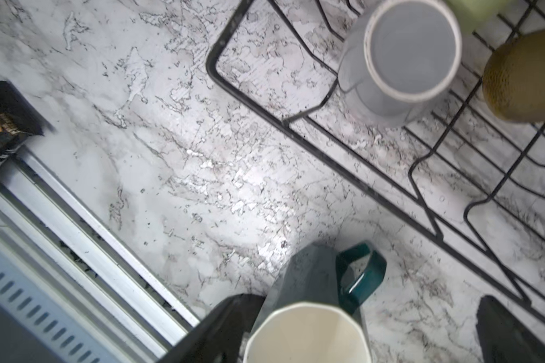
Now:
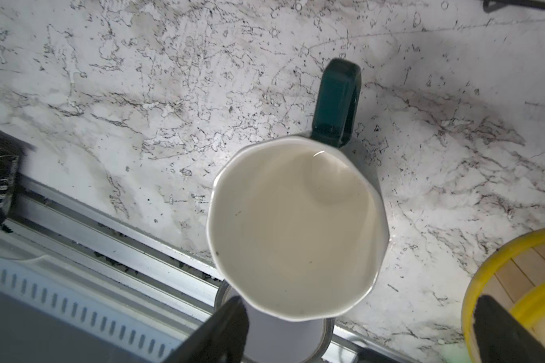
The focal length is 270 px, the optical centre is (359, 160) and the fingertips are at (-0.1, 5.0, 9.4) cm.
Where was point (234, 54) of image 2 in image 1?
[285, 153]
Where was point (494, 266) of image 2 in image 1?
out of view
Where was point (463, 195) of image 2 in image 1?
[401, 323]
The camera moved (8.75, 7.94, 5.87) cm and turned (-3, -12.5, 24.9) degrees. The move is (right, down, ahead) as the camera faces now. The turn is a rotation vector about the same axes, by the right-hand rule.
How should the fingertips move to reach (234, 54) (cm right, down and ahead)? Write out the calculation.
In image 1: (285, 153)
Lens distortion: small
Corrected for the turn = (285, 153) rotated by (3, 12.5, -24.9) degrees = (345, 158)
Disparity in x = 345 - 234 = 111 px
Pixels from centre = 345 - 359 = -14 px
Depth = (focal length * move right - pixels from centre * move ahead) / disparity = (270 * 8.75 - (-14) * 5.87) / 111 = (2362.5 - (-82.18)) / 111 = 2444.68 / 111 = 22.0 cm
Right of the camera ≈ -10.2 cm
Down from the camera ≈ -8.0 cm
From the fingertips = (right, down, depth) - fingertips = (-10.2, -8.0, 22.0) - (-0.1, 5.0, 9.4) = (-10.1, -13.0, 12.6) cm
Between the fingers? no
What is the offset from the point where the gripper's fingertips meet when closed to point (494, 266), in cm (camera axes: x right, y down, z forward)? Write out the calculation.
In image 1: out of view, so can't triangulate
Estimated depth ≈ 22.4 cm
Right of the camera ≈ 11.3 cm
Down from the camera ≈ 8.3 cm
From the fingertips = (right, down, depth) - fingertips = (11.3, 8.3, 22.4) - (-0.1, 5.0, 9.4) = (11.4, 3.3, 13.0) cm
Between the fingers? no
